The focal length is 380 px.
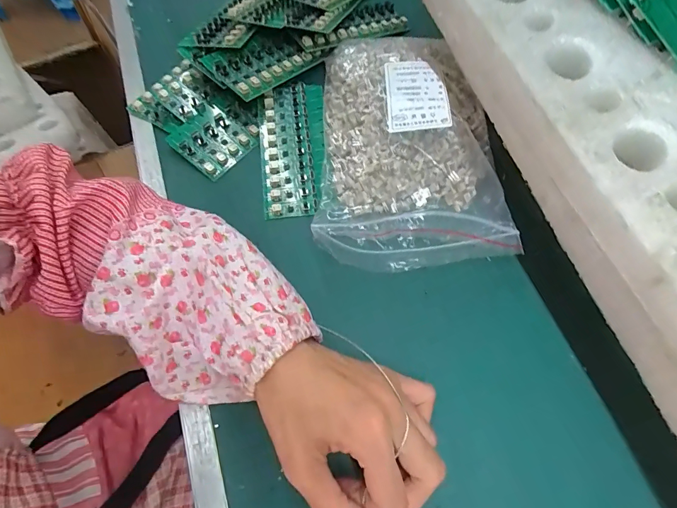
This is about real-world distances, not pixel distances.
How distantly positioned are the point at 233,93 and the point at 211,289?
222 mm

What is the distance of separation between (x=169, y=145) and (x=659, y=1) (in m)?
0.37

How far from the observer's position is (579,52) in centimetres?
23.8

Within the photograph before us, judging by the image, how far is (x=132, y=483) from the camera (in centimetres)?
34.8

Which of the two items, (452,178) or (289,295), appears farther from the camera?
(452,178)

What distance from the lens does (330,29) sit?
384 mm

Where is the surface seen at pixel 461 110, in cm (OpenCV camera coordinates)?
(10.7, -12.5, 33.4)

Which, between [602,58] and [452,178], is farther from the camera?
[452,178]

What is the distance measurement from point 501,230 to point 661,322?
121mm

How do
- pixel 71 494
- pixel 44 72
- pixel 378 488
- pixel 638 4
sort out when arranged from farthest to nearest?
1. pixel 44 72
2. pixel 71 494
3. pixel 638 4
4. pixel 378 488

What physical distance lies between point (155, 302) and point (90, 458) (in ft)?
0.80

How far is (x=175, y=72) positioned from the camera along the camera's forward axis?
39.7 cm

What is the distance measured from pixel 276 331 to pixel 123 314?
95mm

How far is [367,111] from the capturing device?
34.5 centimetres

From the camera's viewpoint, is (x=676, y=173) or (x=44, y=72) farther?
(x=44, y=72)

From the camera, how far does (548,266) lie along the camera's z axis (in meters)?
0.33

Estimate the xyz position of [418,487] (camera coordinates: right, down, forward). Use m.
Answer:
(0.045, 0.130, 0.215)

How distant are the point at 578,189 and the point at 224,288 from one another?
0.705 feet

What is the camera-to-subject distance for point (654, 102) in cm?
22.0

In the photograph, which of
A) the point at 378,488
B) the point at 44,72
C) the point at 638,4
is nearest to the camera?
the point at 378,488

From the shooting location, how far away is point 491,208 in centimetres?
31.4

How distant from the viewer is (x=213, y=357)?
23.4 centimetres

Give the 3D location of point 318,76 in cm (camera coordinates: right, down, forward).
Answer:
(-2.0, -18.2, 39.5)
